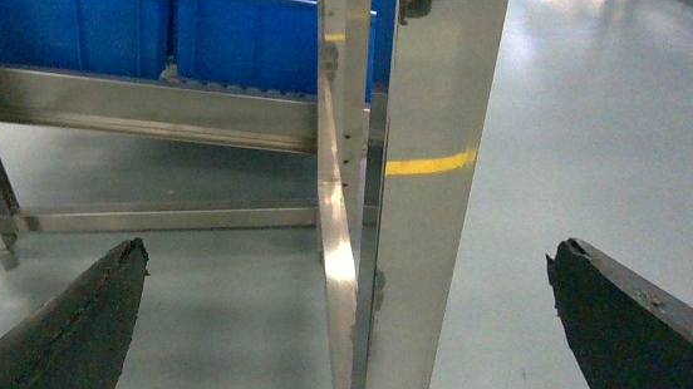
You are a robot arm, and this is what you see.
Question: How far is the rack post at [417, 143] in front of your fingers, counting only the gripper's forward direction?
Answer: 8.9 centimeters ahead.

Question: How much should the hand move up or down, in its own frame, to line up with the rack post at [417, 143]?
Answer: It's 2.7 centimeters down.

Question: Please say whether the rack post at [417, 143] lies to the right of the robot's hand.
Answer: Yes

